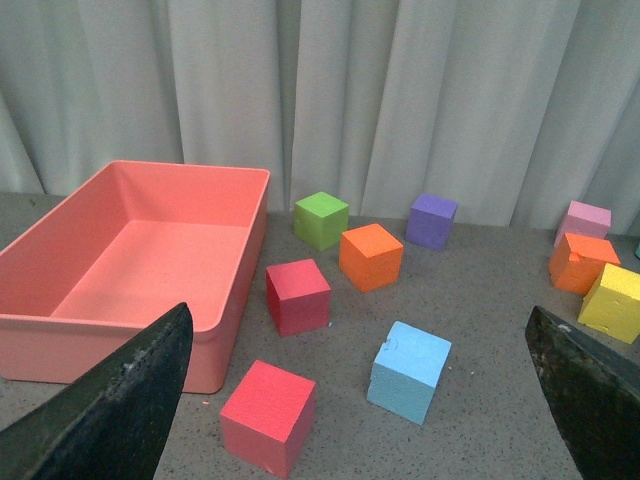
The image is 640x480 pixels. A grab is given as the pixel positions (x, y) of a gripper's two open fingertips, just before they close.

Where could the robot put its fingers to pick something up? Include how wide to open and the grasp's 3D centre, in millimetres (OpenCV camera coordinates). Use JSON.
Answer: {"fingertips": [[268, 320], [337, 307]], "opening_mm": 82, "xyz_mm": [-17, 77, 453]}

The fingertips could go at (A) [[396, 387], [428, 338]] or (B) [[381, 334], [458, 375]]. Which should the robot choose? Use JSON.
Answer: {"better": "B", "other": "finger_hits_object"}

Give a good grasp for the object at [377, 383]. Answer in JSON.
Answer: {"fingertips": [[370, 356], [448, 390]]}

